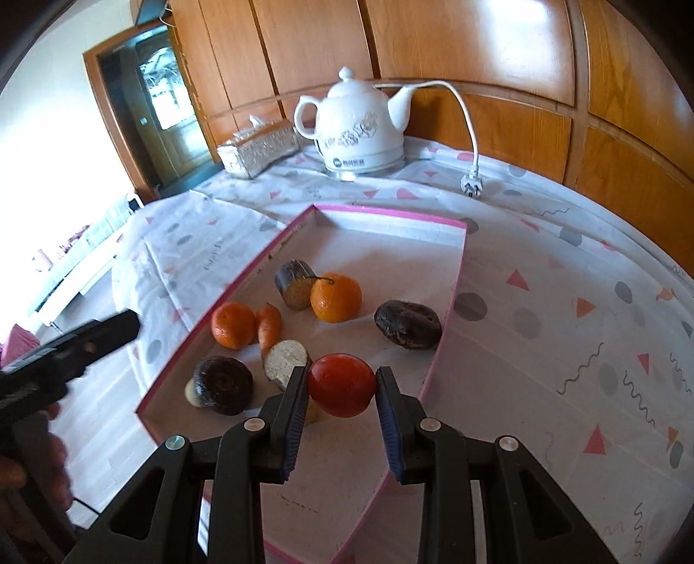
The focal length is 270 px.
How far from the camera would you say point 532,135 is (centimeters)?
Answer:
26.7 cm
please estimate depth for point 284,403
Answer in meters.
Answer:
0.088 m
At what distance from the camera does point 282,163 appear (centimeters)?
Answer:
55.2 cm
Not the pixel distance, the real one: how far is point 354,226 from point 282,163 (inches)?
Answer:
14.8 in
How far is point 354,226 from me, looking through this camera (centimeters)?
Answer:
29.9 cm
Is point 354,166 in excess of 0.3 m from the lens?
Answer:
yep
